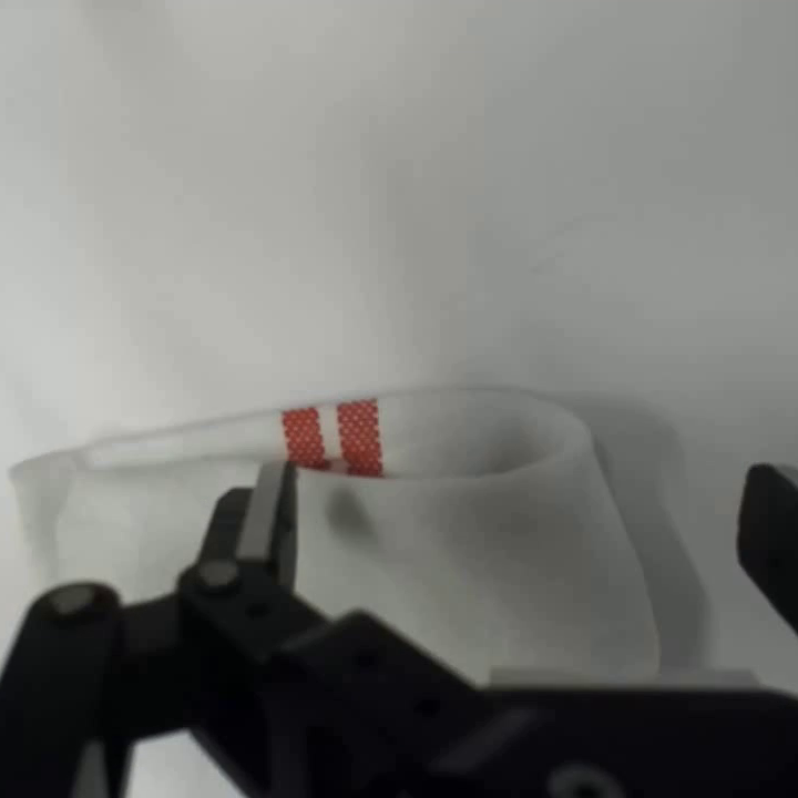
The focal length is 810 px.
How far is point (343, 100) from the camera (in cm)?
19.2
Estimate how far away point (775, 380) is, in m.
0.192
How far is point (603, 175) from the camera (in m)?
0.187
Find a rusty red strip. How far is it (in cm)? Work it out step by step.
Position in the image: (357, 413)
Endpoints: (356, 401), (362, 474)
Apparent size = sqrt((362 - 356)^2 + (474 - 401)^2) = 73 px
Actual size ≈ 1.8 cm
Depth = focal length * actual size / apparent size = 810 * 1.8 / 73 = 20.0 cm
